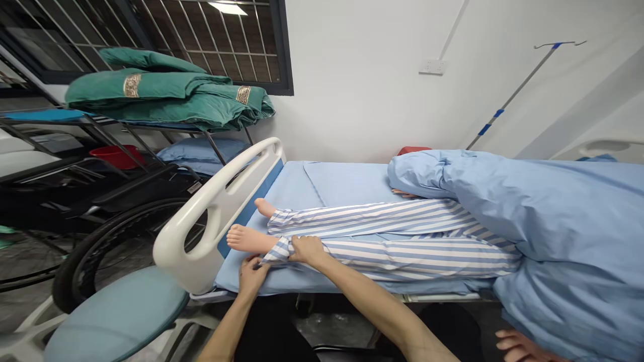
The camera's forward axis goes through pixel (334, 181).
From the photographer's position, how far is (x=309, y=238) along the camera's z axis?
1.499 ft

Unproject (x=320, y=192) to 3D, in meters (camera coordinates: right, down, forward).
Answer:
(-0.072, 0.073, 0.816)

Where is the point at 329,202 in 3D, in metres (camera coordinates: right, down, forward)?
(-0.022, 0.131, 0.748)

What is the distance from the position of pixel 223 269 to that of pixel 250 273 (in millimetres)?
146

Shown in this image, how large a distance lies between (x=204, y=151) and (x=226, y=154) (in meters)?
0.14

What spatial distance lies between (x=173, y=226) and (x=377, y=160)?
1472 mm

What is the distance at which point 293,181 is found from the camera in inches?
34.85

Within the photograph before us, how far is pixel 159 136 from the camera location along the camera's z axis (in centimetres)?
143.4

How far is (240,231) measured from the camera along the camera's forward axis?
403 millimetres

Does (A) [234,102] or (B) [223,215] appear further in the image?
(A) [234,102]

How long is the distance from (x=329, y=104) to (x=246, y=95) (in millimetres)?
556

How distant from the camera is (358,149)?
55.89 inches

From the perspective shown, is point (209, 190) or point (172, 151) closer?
point (209, 190)

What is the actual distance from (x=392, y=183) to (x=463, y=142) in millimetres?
1067

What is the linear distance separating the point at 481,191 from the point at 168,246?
848mm

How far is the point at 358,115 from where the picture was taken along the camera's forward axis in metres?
1.24

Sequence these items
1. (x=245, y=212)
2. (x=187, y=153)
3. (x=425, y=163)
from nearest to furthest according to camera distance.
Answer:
1. (x=245, y=212)
2. (x=425, y=163)
3. (x=187, y=153)

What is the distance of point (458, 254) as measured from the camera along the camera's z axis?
45.8 cm

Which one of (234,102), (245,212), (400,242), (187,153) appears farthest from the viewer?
(187,153)

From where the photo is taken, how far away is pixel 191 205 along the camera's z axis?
379mm

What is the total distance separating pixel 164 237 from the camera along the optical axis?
0.33 meters

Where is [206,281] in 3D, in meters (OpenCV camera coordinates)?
(-0.343, 0.351, 0.419)

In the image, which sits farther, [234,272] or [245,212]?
[245,212]
